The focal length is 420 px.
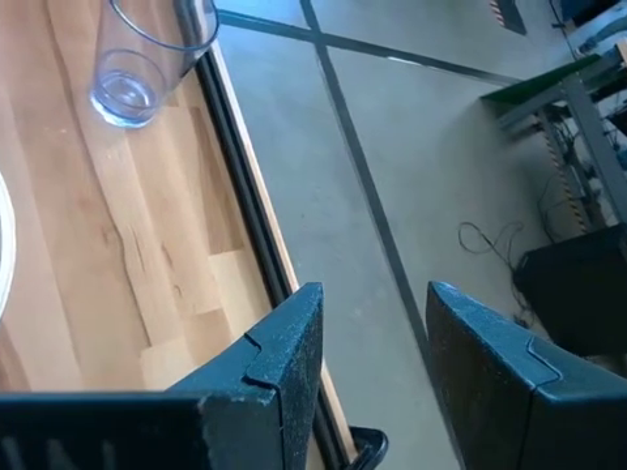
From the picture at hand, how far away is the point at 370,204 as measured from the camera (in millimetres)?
1891

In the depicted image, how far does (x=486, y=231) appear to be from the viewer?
2346 mm

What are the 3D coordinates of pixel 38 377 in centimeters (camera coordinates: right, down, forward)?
(-21.2, 11.1, 34.4)

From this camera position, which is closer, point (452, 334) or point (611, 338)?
point (452, 334)

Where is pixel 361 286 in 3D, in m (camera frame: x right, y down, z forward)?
(0.193, 0.206, 1.701)

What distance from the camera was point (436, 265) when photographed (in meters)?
2.004

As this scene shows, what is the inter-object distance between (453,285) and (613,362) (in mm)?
1508

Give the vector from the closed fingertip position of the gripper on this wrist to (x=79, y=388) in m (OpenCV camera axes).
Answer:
(-0.207, 0.105, 0.248)

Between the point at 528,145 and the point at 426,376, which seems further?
the point at 528,145

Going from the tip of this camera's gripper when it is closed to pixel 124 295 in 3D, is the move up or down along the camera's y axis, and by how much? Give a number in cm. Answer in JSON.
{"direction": "down", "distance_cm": 3.6}

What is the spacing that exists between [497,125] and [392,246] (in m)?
1.562

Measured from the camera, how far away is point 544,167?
306.3 centimetres

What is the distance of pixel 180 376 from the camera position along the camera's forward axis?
1.313 feet

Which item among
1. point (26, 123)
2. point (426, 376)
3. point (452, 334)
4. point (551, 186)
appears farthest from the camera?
point (551, 186)

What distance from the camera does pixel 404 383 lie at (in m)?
1.653

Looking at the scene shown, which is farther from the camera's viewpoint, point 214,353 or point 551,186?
point 551,186

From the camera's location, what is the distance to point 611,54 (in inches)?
89.65

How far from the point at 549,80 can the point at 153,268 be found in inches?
112.91

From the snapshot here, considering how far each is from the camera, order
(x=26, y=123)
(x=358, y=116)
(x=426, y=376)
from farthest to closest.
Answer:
(x=358, y=116)
(x=426, y=376)
(x=26, y=123)

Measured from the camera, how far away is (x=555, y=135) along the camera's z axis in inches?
108.35

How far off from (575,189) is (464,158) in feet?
2.722

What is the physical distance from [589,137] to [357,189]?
160.1cm

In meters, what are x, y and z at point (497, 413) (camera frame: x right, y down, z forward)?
(0.031, 0.030, 0.069)

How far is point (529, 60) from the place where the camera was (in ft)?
11.980

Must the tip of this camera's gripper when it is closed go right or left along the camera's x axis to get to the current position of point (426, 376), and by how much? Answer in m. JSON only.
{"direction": "right", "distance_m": 0.449}

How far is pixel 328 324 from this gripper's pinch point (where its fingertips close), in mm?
1481

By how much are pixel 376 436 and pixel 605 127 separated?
106.15 inches
